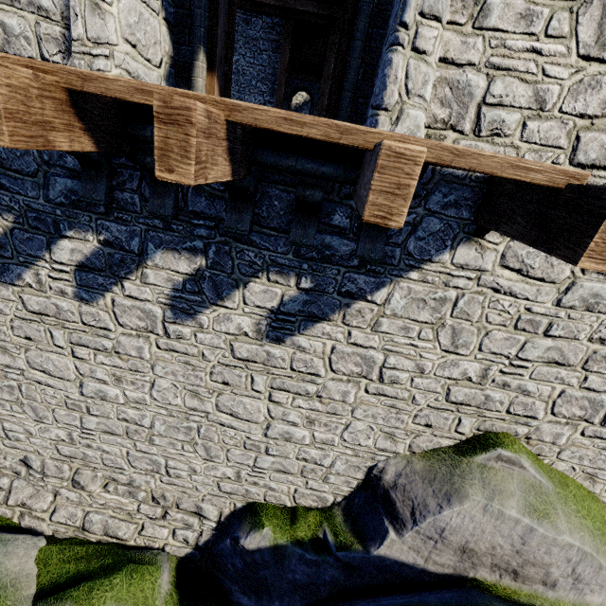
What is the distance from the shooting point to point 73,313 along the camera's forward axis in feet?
16.2

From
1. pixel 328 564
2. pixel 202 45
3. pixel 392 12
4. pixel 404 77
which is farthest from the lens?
pixel 328 564

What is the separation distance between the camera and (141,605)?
593cm

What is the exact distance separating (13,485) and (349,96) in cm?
1041

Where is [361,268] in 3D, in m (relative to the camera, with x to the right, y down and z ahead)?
(0.79, -0.47, 4.12)

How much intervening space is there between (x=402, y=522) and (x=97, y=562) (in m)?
6.40

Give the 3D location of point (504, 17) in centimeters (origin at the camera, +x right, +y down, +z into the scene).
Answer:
(195, -277, 294)

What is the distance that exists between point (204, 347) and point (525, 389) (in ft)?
16.6

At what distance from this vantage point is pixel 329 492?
6129 millimetres

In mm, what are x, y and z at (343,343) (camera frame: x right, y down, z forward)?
(617, 617, 4645)

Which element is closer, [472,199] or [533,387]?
[472,199]

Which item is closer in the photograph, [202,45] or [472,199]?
[472,199]

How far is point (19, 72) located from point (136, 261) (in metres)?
2.55

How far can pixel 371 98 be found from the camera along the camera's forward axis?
3838 mm

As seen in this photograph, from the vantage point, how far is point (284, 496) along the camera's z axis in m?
6.33

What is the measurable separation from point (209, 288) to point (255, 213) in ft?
4.34

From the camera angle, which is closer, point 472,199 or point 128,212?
point 472,199

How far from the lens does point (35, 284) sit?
478 cm

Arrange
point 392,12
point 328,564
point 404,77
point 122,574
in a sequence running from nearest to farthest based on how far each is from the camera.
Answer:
point 404,77 → point 392,12 → point 328,564 → point 122,574

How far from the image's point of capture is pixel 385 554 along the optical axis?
211 inches

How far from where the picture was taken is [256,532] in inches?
234

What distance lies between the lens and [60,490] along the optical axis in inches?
266

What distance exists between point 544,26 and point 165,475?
8982mm
